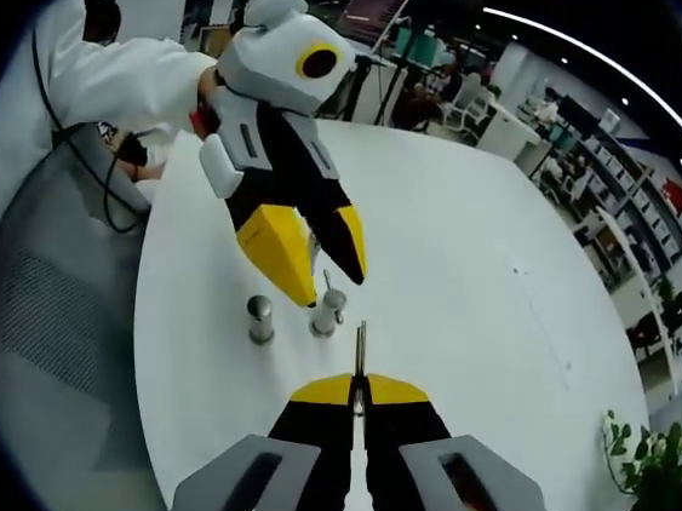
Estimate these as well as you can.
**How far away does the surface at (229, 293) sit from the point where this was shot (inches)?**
~9.9 inches.

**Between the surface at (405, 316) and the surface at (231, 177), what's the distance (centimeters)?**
~24.5 centimeters.

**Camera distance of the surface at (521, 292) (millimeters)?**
~377 millimeters.

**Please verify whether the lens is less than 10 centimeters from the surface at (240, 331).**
No.

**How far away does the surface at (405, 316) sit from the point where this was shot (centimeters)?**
~29.0 centimeters.

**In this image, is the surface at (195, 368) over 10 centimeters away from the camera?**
Yes.

